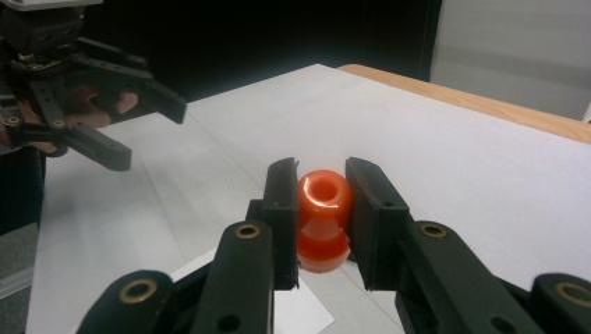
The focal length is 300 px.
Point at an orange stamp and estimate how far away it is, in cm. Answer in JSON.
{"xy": [321, 217], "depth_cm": 8.9}
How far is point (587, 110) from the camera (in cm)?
131.6
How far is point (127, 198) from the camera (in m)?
0.317
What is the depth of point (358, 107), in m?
0.443
